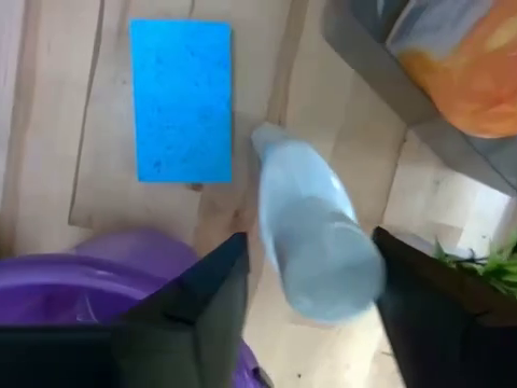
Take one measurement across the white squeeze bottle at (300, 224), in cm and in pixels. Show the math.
Physical size ≈ 3.2 cm
Edges: (264, 244), (348, 199)
Size in pixels = √((348 - 264)² + (244 - 199)²) = 95 px
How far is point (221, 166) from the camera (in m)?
0.24
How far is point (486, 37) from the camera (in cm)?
13.8
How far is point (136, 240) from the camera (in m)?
0.23
